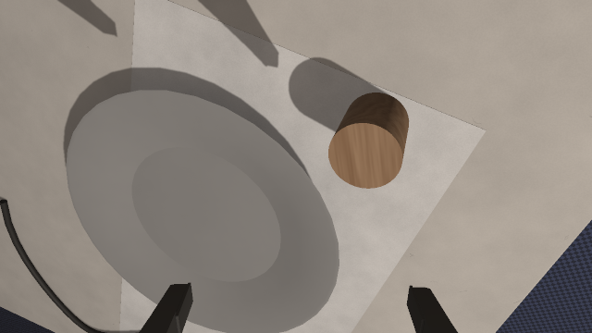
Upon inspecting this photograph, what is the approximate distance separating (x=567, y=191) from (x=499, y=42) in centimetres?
10.2

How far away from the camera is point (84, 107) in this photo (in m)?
0.327

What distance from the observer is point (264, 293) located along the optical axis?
1.180ft

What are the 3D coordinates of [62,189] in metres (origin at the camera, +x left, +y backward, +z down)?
(0.229, -0.390, 0.022)

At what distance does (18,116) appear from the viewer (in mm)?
357

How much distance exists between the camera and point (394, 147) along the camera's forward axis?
0.208 m

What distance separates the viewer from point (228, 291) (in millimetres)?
377

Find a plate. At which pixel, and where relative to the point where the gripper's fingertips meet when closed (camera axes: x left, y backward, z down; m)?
[203,211], offset (0.081, -0.186, -0.010)

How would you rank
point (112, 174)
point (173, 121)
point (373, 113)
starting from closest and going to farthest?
point (373, 113) < point (173, 121) < point (112, 174)

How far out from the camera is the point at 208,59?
26.9 centimetres

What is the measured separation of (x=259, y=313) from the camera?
0.367 metres

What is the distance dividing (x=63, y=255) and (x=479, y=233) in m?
0.432

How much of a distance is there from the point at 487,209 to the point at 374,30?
0.138 m

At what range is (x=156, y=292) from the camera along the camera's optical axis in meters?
0.397

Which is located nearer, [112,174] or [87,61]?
[87,61]

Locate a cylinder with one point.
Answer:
[370,141]

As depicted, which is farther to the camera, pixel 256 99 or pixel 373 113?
pixel 256 99

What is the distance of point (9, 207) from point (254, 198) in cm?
30.8

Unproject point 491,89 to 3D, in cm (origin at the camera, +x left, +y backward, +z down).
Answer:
(-11.0, -22.4, -4.3)
